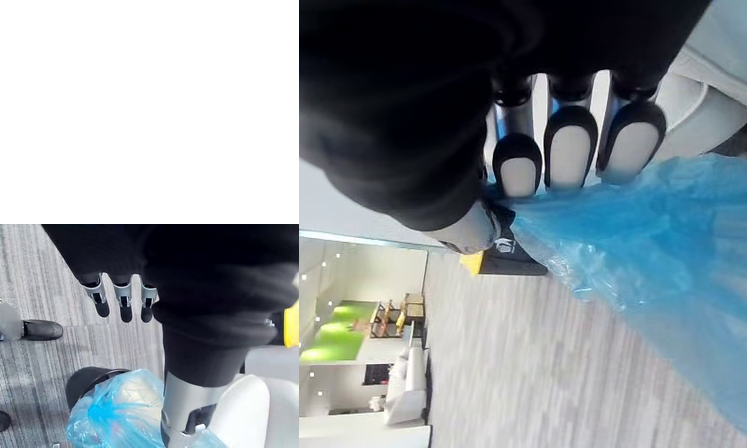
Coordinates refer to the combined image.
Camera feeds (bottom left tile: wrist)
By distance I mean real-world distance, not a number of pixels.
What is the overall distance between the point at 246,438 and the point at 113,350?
1.956 feet

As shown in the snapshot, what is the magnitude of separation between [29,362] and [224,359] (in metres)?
0.58

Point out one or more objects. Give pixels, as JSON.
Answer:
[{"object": "bag", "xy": [119, 410]}, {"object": "small bin", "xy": [86, 383]}]

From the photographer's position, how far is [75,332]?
1.725ft

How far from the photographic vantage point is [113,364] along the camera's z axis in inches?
24.12

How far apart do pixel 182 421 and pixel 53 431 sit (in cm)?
60.6

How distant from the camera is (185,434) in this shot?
0.299 feet

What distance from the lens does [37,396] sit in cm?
46.1

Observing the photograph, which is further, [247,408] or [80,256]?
[247,408]

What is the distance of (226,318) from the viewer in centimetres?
5.1

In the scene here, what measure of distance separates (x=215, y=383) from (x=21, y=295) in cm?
59.3

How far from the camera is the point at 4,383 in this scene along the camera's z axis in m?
0.41

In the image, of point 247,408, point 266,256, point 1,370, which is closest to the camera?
point 266,256

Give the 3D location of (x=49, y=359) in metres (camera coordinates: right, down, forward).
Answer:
(-0.352, 0.067, 0.482)

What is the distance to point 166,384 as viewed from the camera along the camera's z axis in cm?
8.3

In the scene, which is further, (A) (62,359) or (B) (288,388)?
(B) (288,388)

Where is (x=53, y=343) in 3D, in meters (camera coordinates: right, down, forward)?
(-0.342, 0.012, 0.487)

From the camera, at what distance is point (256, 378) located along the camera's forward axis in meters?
0.70
